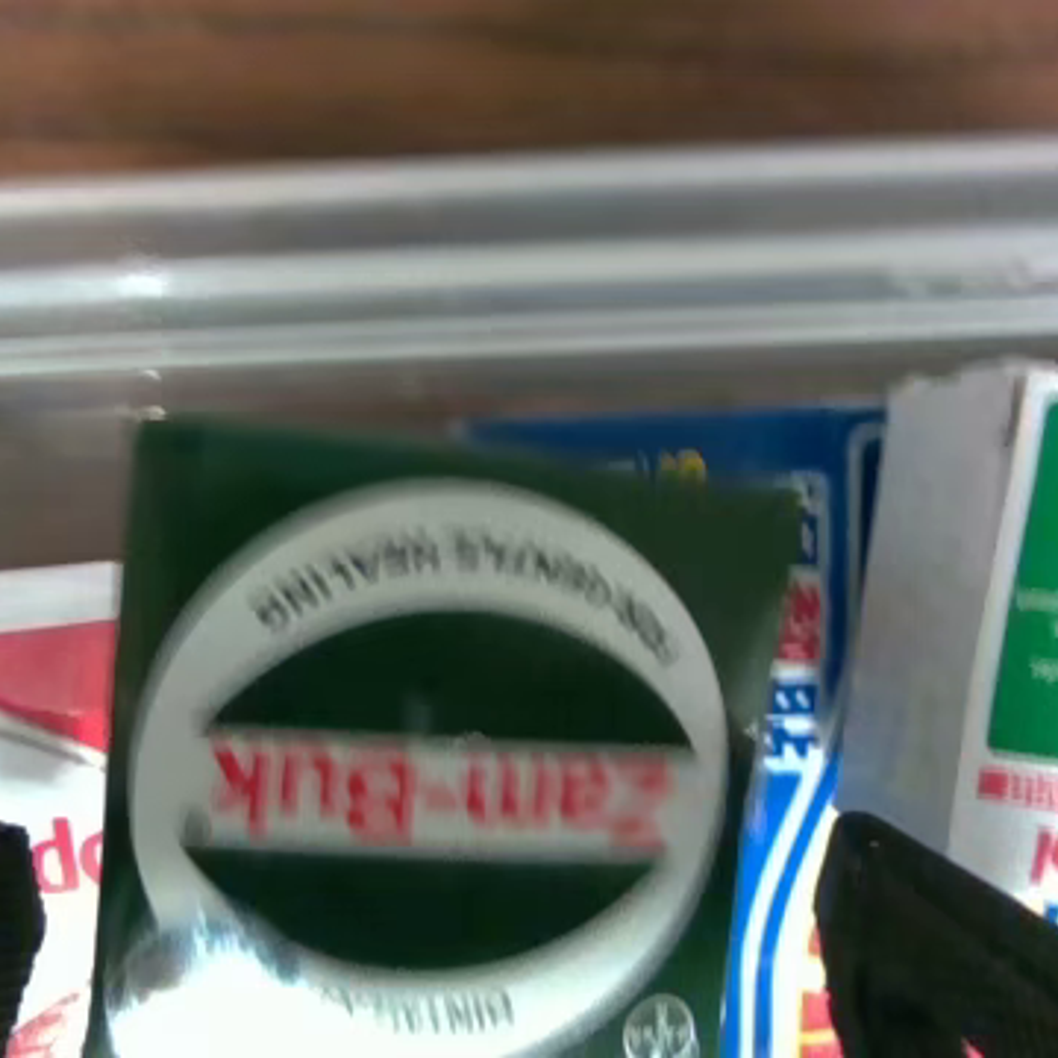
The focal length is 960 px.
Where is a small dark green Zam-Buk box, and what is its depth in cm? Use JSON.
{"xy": [445, 648], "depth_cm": 8.2}
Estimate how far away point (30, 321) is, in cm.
13.9
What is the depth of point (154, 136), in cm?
13.6
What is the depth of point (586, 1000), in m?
0.084
